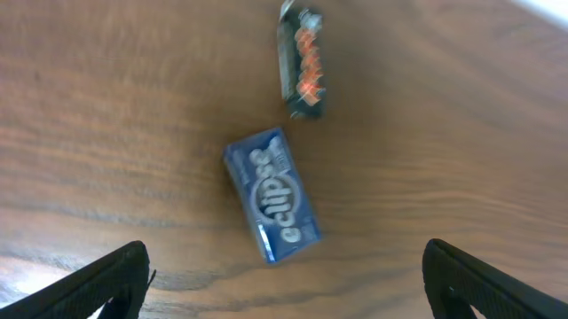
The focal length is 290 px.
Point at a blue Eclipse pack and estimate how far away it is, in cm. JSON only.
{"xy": [272, 197], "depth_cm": 17.7}
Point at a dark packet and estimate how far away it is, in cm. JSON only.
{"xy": [302, 61], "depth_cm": 20.1}
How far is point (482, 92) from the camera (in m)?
0.277
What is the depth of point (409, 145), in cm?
24.3
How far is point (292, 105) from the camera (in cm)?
20.0
